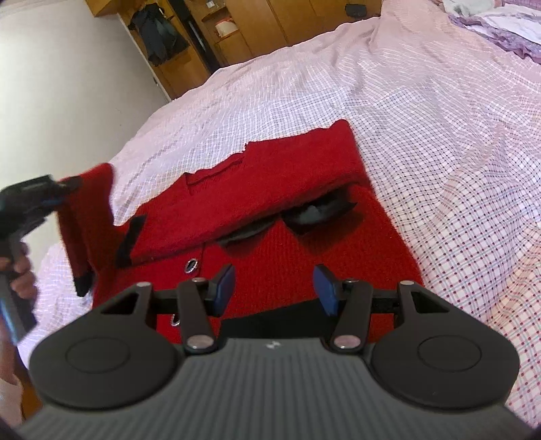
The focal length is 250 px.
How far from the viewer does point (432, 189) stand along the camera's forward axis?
0.201m

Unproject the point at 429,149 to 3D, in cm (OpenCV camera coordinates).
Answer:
(17.5, -7.2, 23.7)

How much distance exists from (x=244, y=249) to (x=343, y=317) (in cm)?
18.7

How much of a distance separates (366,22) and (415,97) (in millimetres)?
1107

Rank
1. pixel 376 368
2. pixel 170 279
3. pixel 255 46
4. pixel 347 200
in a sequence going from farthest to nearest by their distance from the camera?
pixel 255 46, pixel 170 279, pixel 347 200, pixel 376 368

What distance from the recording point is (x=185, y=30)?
2.287 m

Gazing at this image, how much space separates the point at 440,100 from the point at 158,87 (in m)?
3.611

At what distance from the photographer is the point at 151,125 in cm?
112.6

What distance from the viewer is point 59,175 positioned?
151.0cm

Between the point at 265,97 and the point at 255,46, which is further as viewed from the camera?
the point at 255,46

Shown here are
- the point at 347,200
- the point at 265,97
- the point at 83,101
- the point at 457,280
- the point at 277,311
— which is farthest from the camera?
the point at 83,101

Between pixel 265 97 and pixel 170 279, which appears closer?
pixel 170 279

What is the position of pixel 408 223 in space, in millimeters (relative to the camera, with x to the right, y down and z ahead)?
(112, 8, 187)

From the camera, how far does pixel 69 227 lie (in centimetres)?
26.7

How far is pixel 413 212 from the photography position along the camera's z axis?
19.3cm

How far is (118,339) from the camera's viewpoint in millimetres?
51

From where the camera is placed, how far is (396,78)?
0.384 metres

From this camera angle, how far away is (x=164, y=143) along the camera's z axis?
0.710 meters

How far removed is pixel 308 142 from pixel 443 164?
0.600 ft

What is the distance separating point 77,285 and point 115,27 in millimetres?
3627

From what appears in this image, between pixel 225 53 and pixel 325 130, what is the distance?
9.011 ft

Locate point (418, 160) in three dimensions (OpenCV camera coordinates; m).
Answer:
(0.154, -0.056, 0.232)

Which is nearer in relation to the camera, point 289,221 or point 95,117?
point 289,221
